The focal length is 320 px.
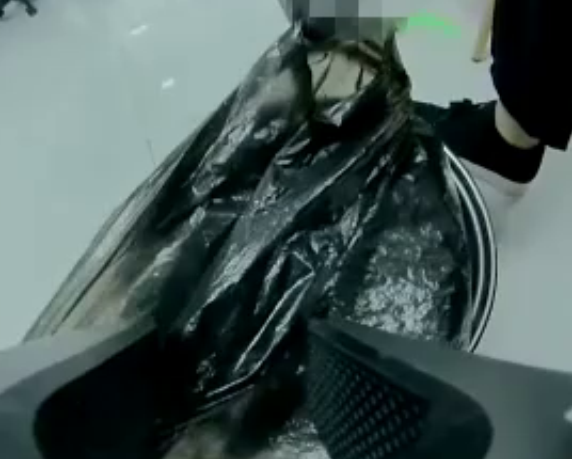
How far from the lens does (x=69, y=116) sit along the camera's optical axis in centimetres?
75.7

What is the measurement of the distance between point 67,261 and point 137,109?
422 mm

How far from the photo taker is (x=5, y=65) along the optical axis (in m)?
1.018

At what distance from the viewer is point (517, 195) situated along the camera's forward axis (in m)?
0.528

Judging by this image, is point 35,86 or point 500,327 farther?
point 35,86

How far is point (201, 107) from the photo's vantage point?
701 millimetres

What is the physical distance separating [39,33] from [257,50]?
128.1cm

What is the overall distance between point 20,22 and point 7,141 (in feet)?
4.347

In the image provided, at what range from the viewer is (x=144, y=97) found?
2.453 ft

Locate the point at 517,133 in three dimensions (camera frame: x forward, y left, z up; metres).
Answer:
(0.436, -0.356, 0.129)

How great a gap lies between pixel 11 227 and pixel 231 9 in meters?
0.953

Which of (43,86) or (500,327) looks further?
(43,86)

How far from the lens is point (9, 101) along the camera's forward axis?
0.856 meters

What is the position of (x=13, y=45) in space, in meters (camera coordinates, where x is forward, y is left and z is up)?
(1.113, 1.390, 0.912)

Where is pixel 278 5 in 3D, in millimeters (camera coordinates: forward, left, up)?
(892, 2, 722)

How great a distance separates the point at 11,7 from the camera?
150.6 centimetres

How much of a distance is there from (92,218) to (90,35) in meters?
0.942

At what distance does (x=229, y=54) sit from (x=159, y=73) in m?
0.212

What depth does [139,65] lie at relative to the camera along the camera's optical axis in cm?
82.5

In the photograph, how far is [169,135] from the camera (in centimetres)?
67.2
